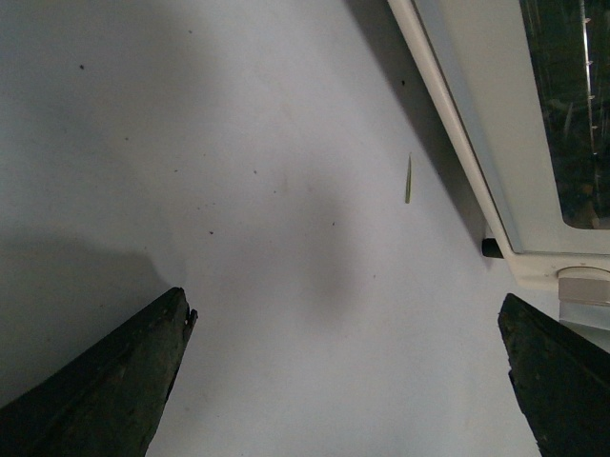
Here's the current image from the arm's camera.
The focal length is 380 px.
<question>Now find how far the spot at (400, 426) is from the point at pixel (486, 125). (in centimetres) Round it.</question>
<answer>18 centimetres</answer>
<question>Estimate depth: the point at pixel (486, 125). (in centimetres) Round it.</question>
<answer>20 centimetres</answer>
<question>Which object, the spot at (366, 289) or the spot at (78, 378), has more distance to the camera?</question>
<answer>The spot at (366, 289)</answer>
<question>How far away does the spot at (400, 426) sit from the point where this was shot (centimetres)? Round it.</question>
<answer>22 centimetres</answer>
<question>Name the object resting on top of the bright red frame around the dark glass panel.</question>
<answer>The frame around the dark glass panel is white or pale grey, not red, and nothing can be seen resting on top of it.</answer>
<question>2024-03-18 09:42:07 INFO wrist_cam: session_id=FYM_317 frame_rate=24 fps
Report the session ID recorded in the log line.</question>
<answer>The session ID in the log line is FYM_317.</answer>
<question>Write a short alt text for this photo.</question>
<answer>A pale, speckled surface seen between two dark gripper fingers, with the corner of a light-framed appliance with a dark glass panel at the upper right.</answer>
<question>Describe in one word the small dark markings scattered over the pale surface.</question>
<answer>Specks</answer>
